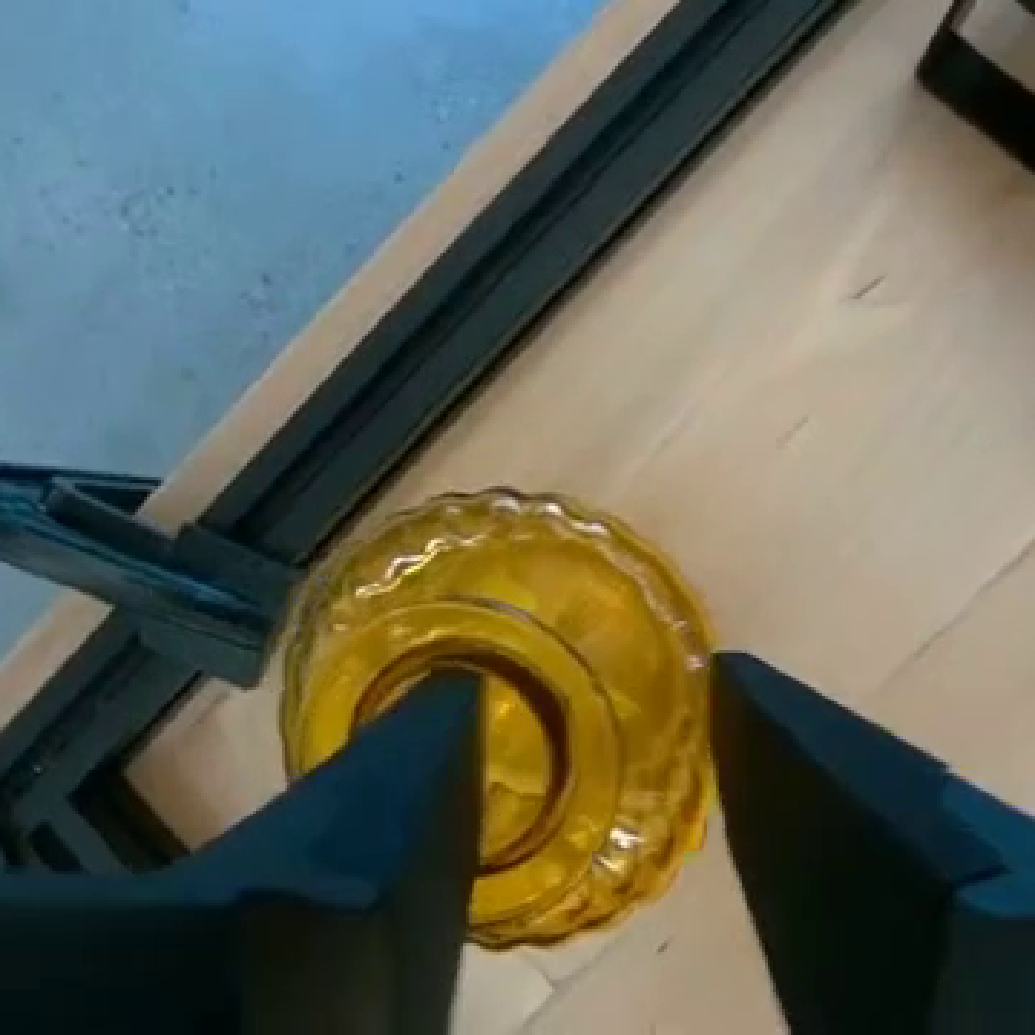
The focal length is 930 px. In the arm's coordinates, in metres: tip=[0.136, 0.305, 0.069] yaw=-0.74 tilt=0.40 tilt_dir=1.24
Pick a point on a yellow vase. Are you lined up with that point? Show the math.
Yellow vase: at (501, 705)
Where the gripper would land: (594, 689)
Offset right in the picture ≈ -0.008 m
Offset up in the picture ≈ 0.000 m
Picture right, in the arm's axes = (cos(yaw), sin(yaw)) = (cos(-0.74), sin(-0.74)) = (0.738, -0.674)
Picture up, in the arm's axes = (-sin(yaw), cos(yaw)) = (0.674, 0.738)
Move = offset right · picture right + offset up · picture up = -0.008 · (0.738, -0.674) + 0.000 · (0.674, 0.738) = (-0.006, 0.005) m
Goal = tip + move = (0.136, 0.305) + (-0.006, 0.005) = (0.130, 0.310) m
Length of the move = √((-0.006)² + 0.005²) = 0.008 m
Lined up (within 0.02 m)? 0.008 < 0.02, so yes
